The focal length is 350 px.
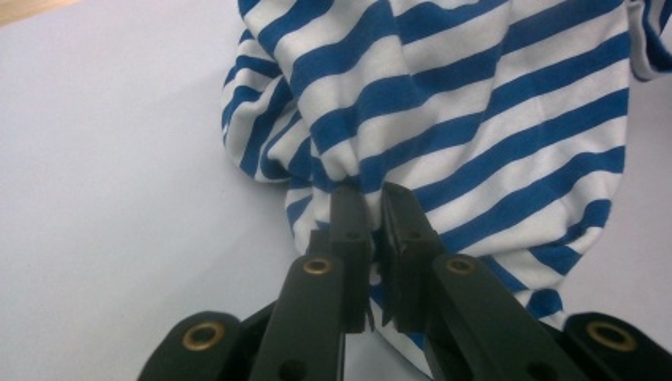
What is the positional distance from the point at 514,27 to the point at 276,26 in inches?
2.85

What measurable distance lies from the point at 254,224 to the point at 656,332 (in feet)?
0.514

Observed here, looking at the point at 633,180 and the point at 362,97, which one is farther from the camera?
the point at 633,180

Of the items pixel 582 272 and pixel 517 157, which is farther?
pixel 582 272

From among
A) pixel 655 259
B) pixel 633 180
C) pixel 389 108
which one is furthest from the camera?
pixel 633 180

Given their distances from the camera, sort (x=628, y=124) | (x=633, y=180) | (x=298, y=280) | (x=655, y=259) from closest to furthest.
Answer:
(x=298, y=280) < (x=655, y=259) < (x=633, y=180) < (x=628, y=124)

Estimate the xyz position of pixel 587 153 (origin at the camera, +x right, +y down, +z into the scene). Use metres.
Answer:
(0.078, -0.012, 0.106)

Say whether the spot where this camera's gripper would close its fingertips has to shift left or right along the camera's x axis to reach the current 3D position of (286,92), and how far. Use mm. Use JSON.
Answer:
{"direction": "left", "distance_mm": 28}

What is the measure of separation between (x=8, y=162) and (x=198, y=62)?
10.3 cm

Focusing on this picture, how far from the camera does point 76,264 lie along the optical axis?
132 millimetres

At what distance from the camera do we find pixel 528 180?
0.105m

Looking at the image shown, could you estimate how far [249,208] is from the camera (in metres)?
0.148

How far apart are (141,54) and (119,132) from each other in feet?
0.208

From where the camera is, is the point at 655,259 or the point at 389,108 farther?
the point at 655,259

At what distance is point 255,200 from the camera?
15.1cm

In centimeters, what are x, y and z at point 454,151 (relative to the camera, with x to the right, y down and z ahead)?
(3.7, -1.2, 10.7)

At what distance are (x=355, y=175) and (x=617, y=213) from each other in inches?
5.19

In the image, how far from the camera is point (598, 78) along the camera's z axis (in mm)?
109

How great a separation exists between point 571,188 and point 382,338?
77 millimetres

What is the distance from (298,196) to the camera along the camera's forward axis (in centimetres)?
12.5

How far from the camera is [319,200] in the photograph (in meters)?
0.112

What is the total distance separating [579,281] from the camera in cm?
13.3

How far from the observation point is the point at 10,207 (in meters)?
0.145

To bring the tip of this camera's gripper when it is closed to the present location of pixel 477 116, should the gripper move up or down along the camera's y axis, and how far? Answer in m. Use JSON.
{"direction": "up", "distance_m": 0.030}

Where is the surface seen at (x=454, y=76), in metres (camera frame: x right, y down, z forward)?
(0.035, -0.033, 0.101)

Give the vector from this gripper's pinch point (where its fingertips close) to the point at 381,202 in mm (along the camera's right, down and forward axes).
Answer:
(3, -4, -16)

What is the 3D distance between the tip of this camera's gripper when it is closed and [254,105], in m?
0.058
